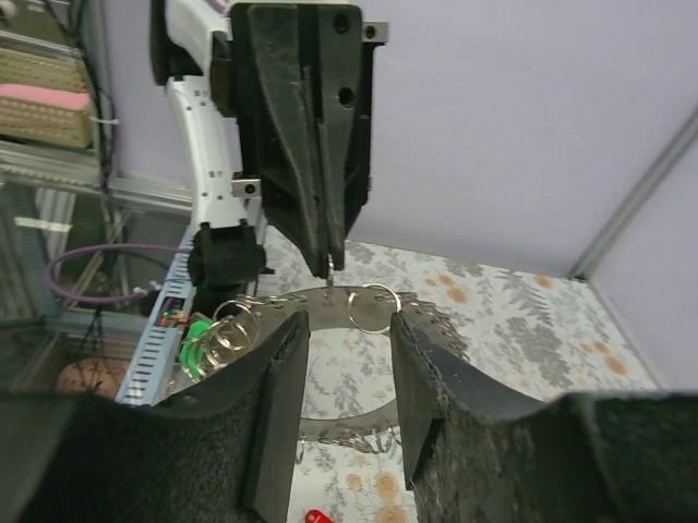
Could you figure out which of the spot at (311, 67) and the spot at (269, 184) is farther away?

That would be the spot at (269, 184).

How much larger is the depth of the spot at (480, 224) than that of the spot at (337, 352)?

by 29.3 cm

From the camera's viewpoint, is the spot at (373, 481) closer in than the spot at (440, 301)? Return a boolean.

true

